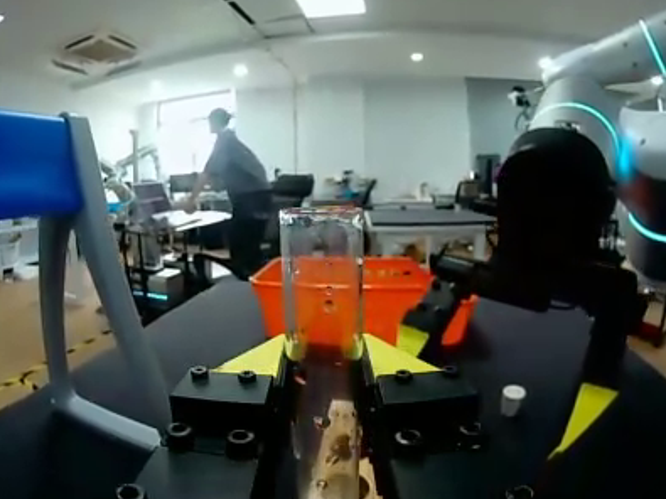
Q: Say the depth of the spot at pixel (434, 312). Tell me briefly.
A: 20.1cm, roughly.
Q: Determine the distance from the spot at pixel (100, 135) to the spot at pixel (346, 496). Tell me briefly.
A: Around 593.8cm.
Q: State how much farther from the camera the spot at pixel (282, 481) is than the spot at pixel (346, 496). Tell me briefly.
A: 13.3cm, approximately.
Q: Compare the spot at pixel (358, 159) with the spot at pixel (560, 423): which one is closer to the camera? Tell me briefly.
A: The nearer one is the spot at pixel (560, 423).
